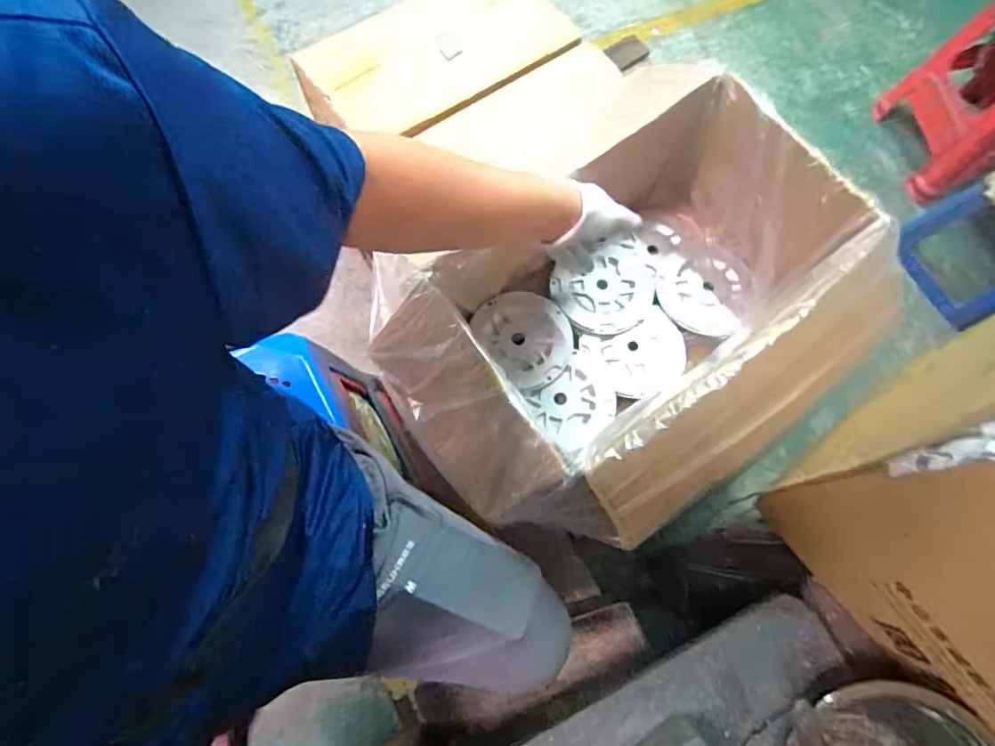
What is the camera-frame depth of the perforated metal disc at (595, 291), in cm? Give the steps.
Edge pixels: (548, 286), (654, 286)
True size parallel to the image plane ≈ 14.6 cm
Size in the image = 654 - 548 = 106 px
Focal length ≈ 520 px
Depth = focal length × true size / size in the image = 520 × 14.6 / 106 = 71.6 cm
